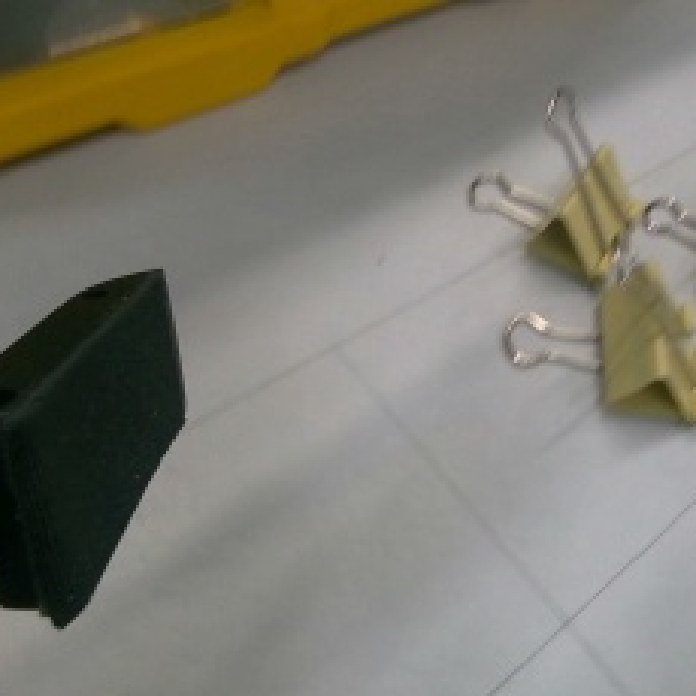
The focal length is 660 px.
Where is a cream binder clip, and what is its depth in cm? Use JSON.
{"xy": [646, 364], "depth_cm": 17.2}
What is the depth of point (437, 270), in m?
0.203
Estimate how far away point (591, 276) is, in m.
0.204
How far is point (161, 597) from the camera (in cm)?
14.4
